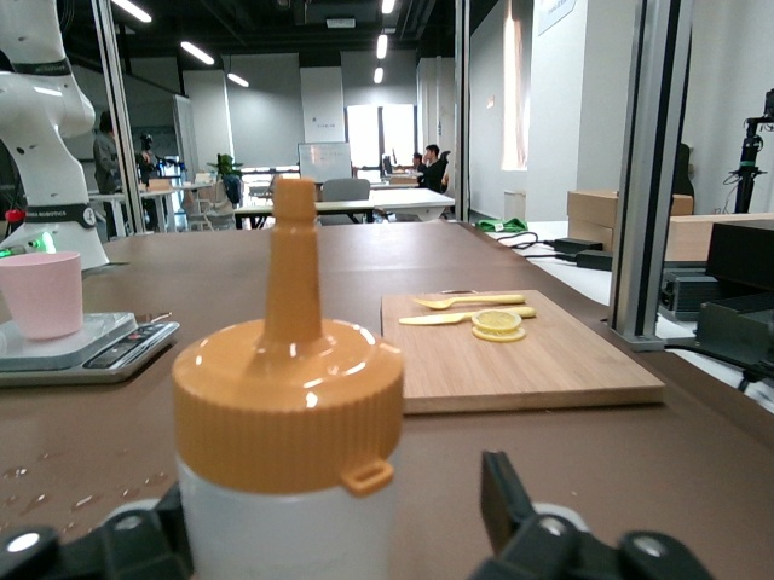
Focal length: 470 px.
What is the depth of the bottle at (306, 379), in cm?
9.6
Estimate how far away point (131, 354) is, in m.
0.494
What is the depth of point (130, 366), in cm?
47.1
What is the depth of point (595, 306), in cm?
67.3
